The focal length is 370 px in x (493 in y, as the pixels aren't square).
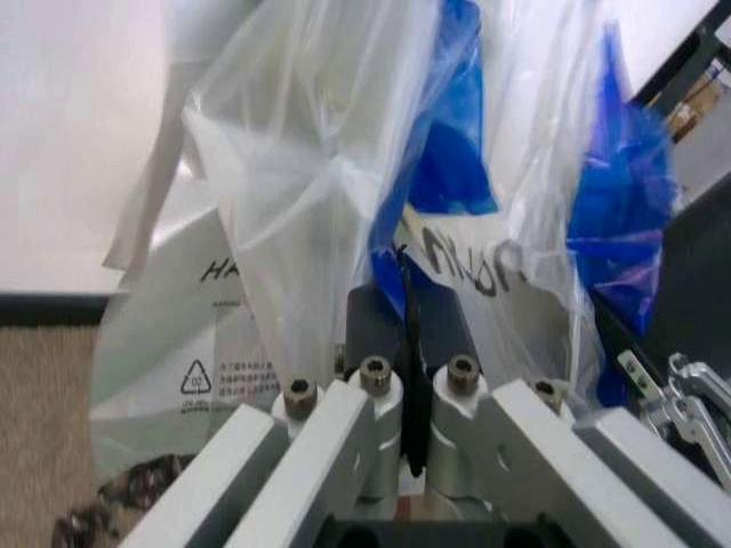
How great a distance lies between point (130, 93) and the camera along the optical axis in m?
0.325

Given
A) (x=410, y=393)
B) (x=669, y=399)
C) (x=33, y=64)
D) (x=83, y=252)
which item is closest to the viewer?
(x=410, y=393)

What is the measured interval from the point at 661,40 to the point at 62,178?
2.414ft

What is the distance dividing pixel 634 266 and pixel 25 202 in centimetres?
52.2

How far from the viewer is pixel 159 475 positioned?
0.460 meters

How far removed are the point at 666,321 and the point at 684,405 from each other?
0.520 metres

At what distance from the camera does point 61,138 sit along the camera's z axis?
0.333 m

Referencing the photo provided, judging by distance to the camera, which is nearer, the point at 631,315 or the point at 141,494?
the point at 631,315

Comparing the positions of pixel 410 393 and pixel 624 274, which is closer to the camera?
pixel 410 393

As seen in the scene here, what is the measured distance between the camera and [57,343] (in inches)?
18.68

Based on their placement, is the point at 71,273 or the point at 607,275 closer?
the point at 607,275

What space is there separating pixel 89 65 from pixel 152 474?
0.353 m

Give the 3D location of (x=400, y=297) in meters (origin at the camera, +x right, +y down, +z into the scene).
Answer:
(0.012, 0.005, 0.117)

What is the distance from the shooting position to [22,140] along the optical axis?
1.065ft

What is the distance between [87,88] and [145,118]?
45 millimetres

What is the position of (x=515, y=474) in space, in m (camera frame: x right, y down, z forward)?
(0.029, 0.029, 0.071)

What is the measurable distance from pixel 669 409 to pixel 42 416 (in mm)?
608

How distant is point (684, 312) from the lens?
2.024ft

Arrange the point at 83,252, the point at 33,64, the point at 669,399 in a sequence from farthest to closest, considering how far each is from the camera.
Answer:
the point at 83,252 > the point at 33,64 > the point at 669,399

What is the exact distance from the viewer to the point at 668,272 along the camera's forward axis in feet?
2.093

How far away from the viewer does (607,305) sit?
0.809 ft

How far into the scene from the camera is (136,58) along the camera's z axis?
0.309 metres

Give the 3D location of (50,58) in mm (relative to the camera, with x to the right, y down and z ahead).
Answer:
(-247, -128, 291)
